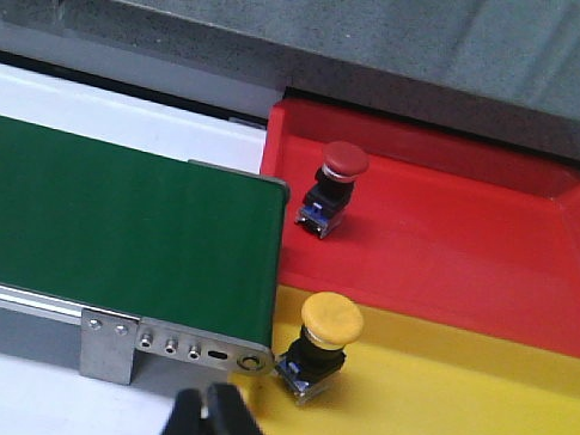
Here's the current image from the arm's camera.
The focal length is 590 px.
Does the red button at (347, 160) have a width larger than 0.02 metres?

Yes.

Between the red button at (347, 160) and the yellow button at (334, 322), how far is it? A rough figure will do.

0.16 metres.

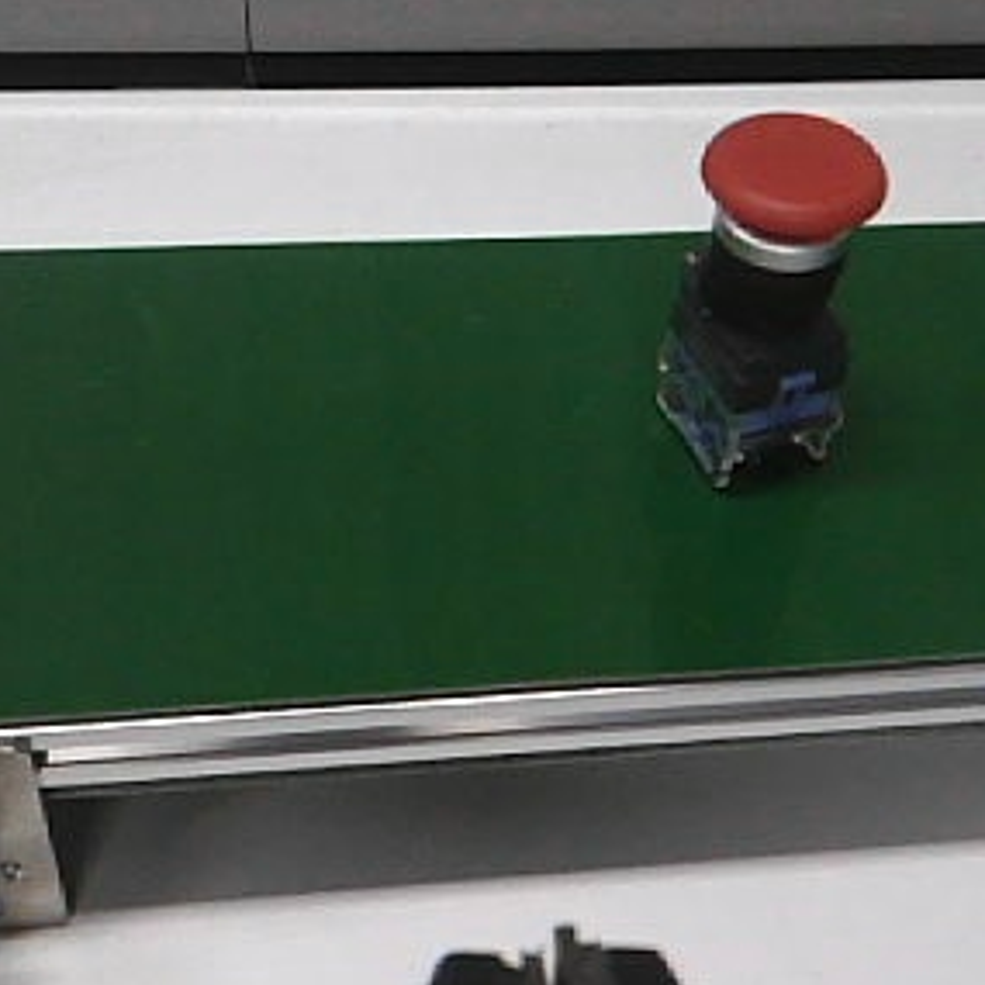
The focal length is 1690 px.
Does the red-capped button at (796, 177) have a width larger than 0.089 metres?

No.

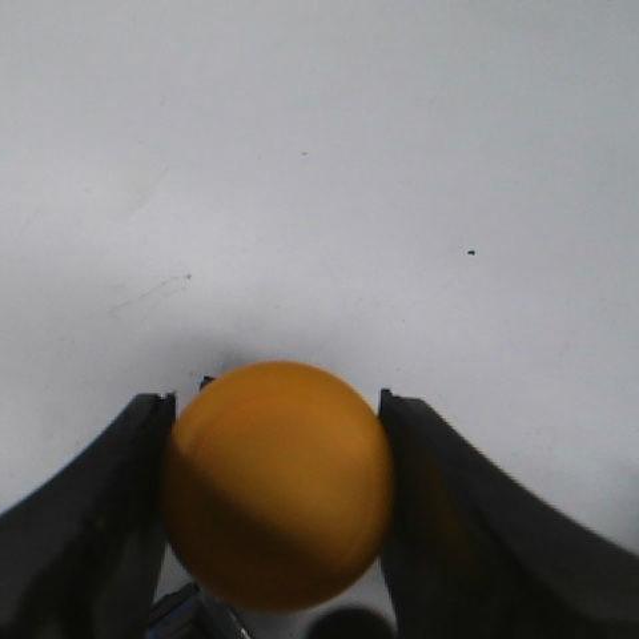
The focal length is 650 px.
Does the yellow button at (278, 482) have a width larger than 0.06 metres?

No.

